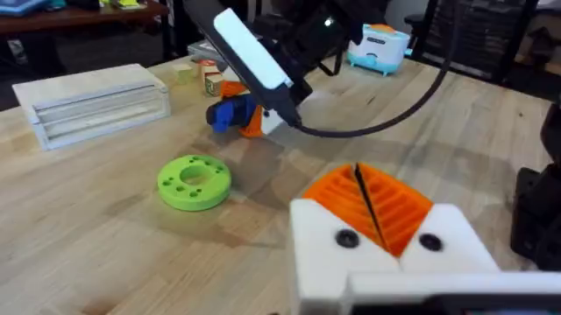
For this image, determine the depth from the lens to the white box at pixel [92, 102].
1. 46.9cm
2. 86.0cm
1
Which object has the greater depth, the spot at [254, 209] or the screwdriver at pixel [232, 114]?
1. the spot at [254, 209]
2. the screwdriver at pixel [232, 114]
2
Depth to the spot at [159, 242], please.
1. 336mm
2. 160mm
1
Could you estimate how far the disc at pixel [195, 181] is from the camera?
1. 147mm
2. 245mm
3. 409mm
3
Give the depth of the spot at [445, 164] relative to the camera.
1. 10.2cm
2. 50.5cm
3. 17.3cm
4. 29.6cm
2
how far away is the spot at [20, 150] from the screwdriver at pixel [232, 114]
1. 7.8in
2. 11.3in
2
